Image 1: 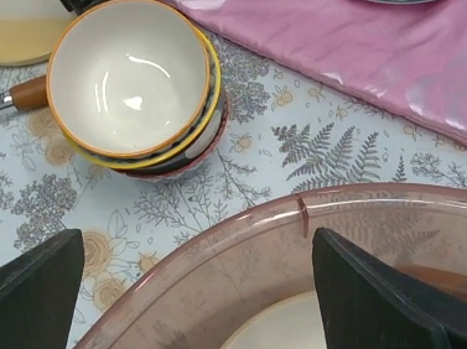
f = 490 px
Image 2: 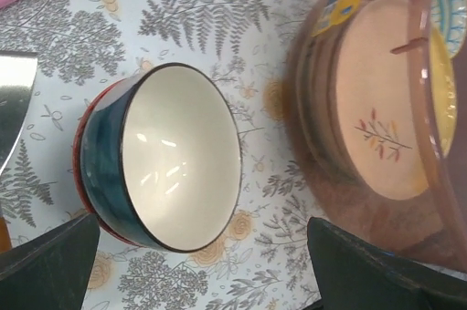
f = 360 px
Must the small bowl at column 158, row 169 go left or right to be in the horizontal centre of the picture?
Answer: Right.
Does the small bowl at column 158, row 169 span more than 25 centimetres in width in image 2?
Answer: No.
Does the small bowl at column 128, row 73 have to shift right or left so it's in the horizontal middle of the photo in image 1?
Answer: Right.
